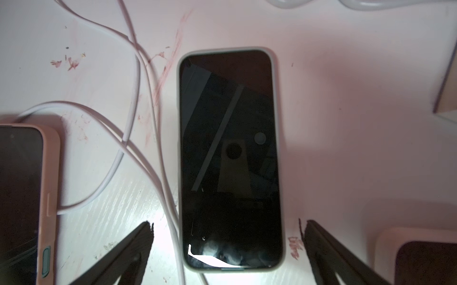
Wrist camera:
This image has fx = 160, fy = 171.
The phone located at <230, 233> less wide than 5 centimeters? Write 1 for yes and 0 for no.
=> 0
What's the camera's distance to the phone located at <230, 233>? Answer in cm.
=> 11.5 centimeters
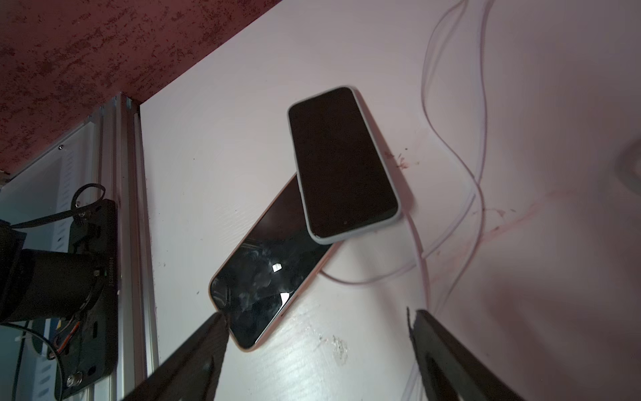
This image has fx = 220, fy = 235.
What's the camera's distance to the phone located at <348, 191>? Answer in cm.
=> 18.5 centimeters
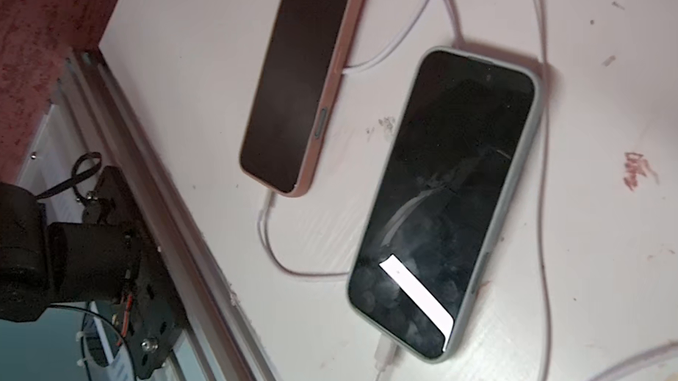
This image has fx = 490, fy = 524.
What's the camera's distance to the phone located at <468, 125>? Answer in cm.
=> 26.0 centimeters
